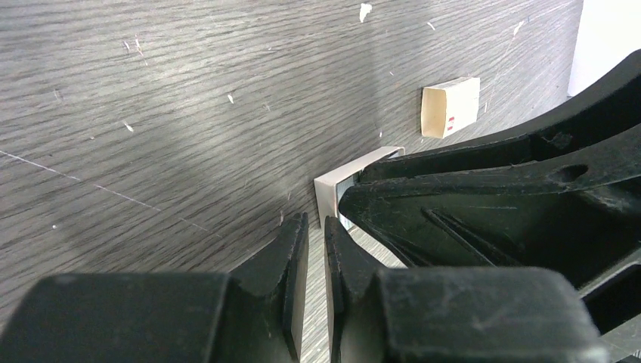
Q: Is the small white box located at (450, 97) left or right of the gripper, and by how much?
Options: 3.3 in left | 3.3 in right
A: 3.3 in right
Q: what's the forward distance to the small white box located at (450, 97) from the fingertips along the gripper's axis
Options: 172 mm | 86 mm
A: 86 mm
